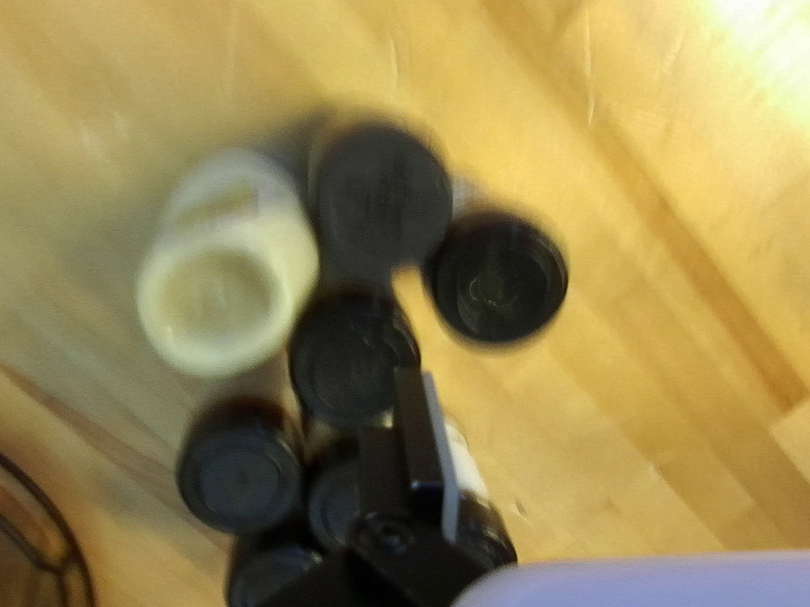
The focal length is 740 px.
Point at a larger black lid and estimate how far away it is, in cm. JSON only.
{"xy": [378, 175], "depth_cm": 21.3}
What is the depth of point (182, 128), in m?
0.31
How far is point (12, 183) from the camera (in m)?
0.32
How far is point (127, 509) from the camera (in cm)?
38.1
